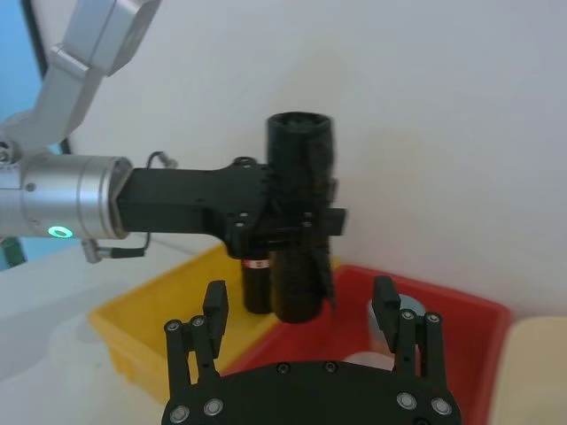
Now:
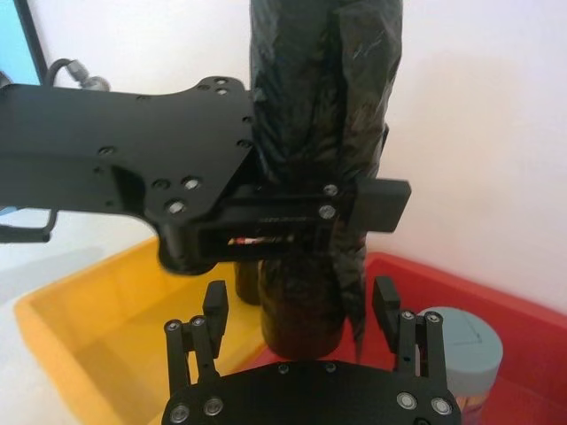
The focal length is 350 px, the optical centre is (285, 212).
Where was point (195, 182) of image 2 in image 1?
[245, 214]
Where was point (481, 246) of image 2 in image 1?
[409, 251]
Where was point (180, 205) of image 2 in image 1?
[241, 224]
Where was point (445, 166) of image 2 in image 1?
[380, 199]
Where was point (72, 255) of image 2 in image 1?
[101, 287]
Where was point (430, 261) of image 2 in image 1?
[379, 265]
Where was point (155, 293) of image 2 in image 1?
[178, 308]
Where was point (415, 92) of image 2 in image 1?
[356, 153]
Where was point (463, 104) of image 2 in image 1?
[385, 160]
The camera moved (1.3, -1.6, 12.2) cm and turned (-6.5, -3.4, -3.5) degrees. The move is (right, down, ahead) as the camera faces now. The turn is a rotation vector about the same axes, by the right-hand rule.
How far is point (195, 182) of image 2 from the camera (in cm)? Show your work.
Match in image 1: (245, 214)
Lens distortion: small
Corrected for the turn = (245, 214) rotated by (6.5, 3.4, 3.5) degrees = (267, 172)
Shift in x = 267 - 195 = 72 px
Pixels from centre = 267 - 285 = -18 px
Depth = (focal length · move right - pixels from centre · move ahead) / shift = (350 · 1.3 - (-18) · 12.2) / 72 = (455 - (-219.6)) / 72 = 674.6 / 72 = 9.4 cm
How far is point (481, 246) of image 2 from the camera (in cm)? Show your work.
Match in image 1: (409, 251)
Lens distortion: small
Corrected for the turn = (409, 251) rotated by (6.5, 3.4, 3.5) degrees = (430, 220)
Shift in x = 430 - 481 = -51 px
Pixels from centre = 430 - 285 = 145 px
Depth = (focal length · move right - pixels from centre · move ahead) / shift = (350 · 1.3 - 145 · 12.2) / (-51) = (455 - 1769) / (-51) = -1314 / (-51) = 25.8 cm
